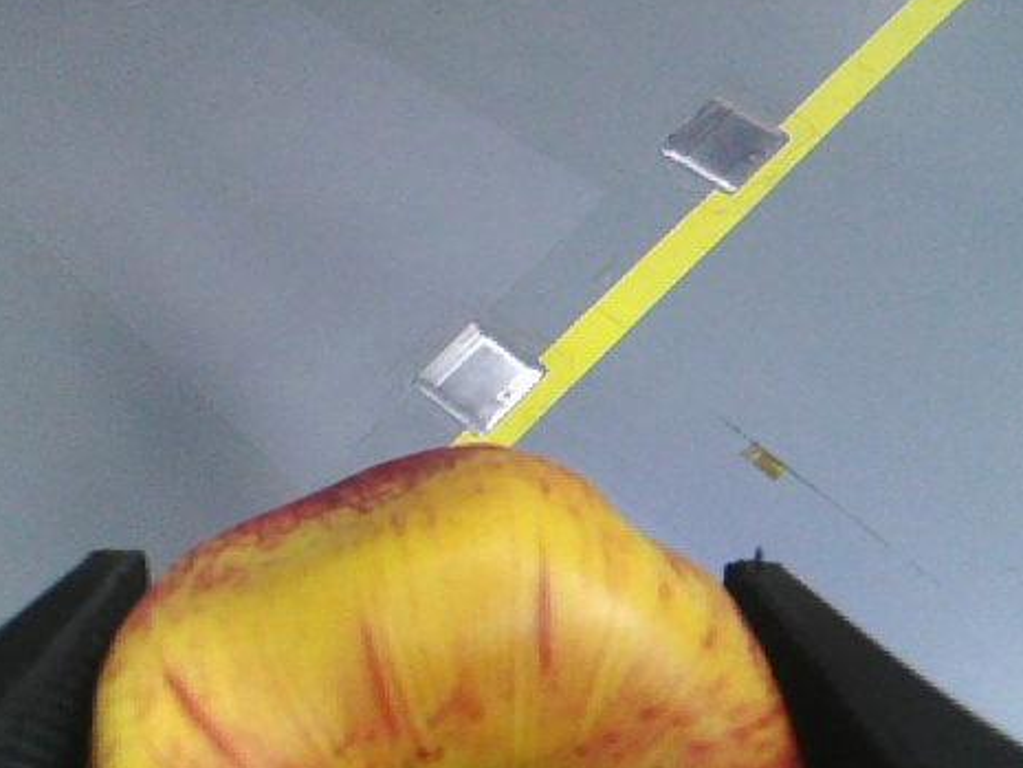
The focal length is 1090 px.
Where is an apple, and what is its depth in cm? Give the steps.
Location: (432, 694)
Opposite edges: (100, 685), (775, 685)
Size in pixels = 775 - 100 = 675 px
Actual size ≈ 6.2 cm
Depth = focal length * actual size / size in pixels = 1090 * 6.2 / 675 = 10.0 cm
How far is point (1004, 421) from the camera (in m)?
1.128
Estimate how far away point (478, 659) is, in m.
0.095
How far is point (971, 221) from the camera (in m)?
1.261
